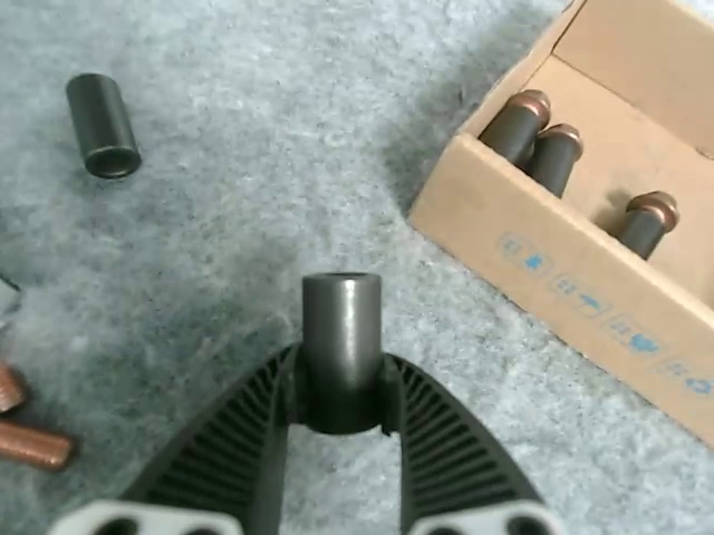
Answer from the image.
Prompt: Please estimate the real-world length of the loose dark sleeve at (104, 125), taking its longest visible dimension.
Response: 3.8 centimeters

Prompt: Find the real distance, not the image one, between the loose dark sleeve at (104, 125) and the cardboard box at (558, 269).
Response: 15.9 centimeters

